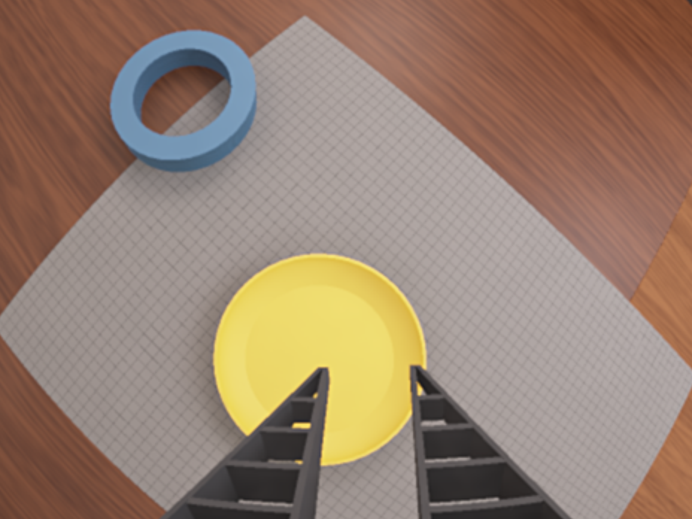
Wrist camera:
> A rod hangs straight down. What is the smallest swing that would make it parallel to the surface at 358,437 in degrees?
57
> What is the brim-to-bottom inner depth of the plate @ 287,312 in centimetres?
1.4
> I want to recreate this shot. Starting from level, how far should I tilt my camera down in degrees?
77
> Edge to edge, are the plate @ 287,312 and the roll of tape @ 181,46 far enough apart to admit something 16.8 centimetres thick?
No.
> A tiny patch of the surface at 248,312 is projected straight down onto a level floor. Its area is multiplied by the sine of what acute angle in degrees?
59
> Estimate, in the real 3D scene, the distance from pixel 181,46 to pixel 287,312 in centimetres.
21.6
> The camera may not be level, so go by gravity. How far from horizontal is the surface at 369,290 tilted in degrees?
32
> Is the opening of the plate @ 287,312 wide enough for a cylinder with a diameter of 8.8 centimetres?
Yes.
